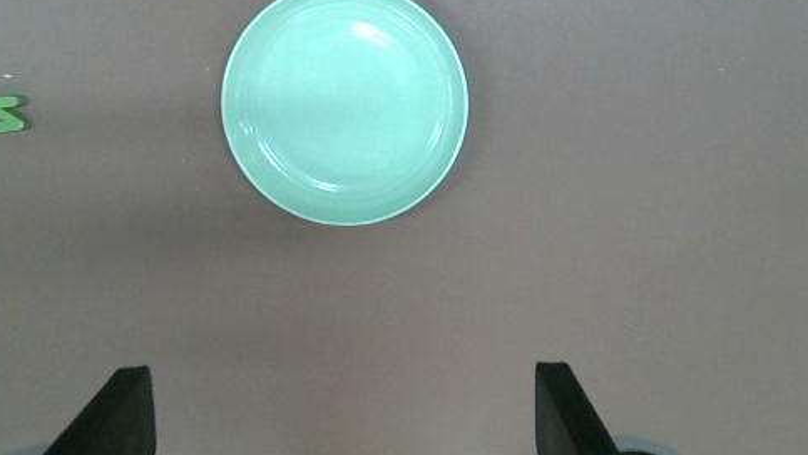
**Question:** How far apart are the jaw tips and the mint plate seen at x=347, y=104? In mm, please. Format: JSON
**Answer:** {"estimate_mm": 388}

